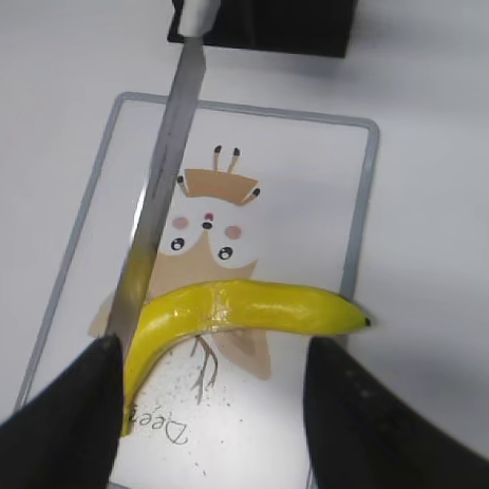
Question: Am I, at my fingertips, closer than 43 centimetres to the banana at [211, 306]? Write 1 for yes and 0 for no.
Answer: 1

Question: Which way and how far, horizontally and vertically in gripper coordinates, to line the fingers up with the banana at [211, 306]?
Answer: 0.2 centimetres right, 9.3 centimetres down

